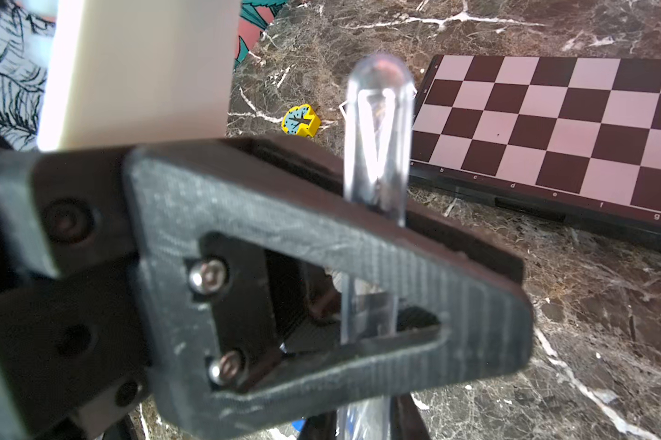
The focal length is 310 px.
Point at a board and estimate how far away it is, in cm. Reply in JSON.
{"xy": [602, 140], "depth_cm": 25.4}
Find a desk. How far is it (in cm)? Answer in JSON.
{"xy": [592, 348], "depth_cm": 23.2}
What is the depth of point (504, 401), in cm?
24.1
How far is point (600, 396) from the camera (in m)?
0.221
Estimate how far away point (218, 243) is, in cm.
6.6
